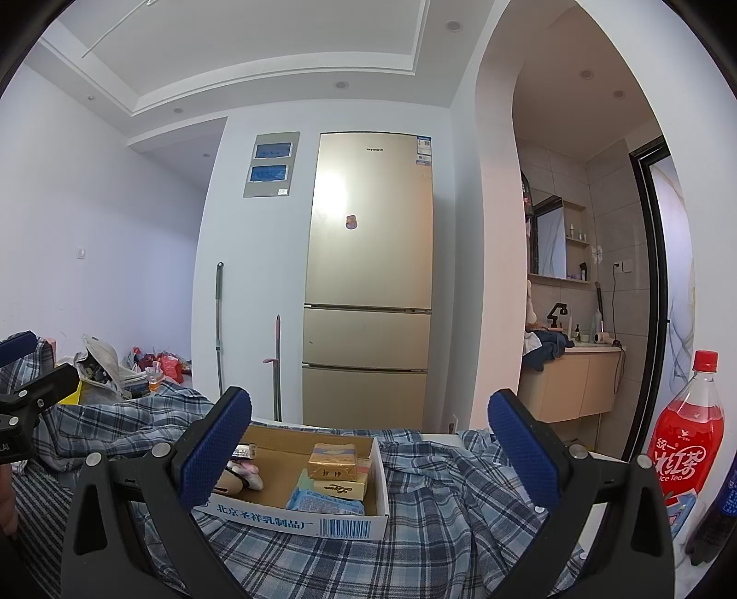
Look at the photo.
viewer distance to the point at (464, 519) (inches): 9.0
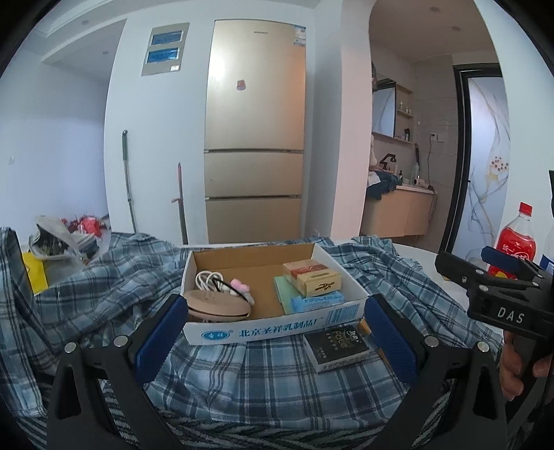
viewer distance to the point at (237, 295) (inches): 10.2
